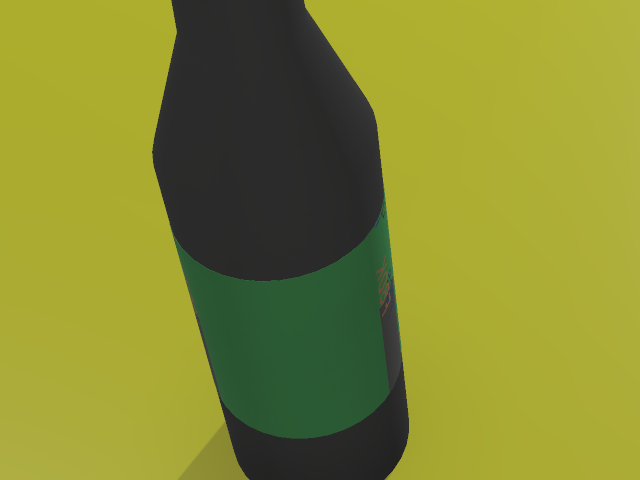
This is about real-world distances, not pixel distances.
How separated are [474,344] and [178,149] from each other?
0.175 meters

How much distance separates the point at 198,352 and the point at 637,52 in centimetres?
22.3

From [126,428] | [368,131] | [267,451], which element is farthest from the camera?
[126,428]

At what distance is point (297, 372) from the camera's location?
0.402 meters

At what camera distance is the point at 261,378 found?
1.336 feet

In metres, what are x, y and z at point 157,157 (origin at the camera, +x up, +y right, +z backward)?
(0.021, -0.042, -0.368)

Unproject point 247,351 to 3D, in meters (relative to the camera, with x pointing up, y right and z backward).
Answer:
(-0.031, -0.020, -0.399)

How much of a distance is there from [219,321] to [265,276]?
3.1 cm

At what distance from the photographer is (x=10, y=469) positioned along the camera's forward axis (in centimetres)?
48.0

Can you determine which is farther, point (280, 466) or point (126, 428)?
point (126, 428)

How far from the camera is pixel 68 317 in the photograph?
52.2cm

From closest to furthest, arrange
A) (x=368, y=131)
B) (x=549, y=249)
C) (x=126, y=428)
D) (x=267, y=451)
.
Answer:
(x=368, y=131)
(x=267, y=451)
(x=126, y=428)
(x=549, y=249)

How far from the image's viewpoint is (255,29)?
1.074 feet

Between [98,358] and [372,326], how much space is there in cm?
14.1

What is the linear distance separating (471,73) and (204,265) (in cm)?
24.0

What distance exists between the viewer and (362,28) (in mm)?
611

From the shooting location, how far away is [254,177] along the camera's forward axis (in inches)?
13.72

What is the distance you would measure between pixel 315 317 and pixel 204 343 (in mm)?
50

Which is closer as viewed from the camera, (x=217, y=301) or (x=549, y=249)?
(x=217, y=301)

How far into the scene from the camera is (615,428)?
465 mm

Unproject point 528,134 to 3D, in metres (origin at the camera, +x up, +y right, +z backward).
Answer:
(0.042, 0.082, -0.558)

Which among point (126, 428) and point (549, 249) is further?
point (549, 249)

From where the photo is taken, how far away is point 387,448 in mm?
452
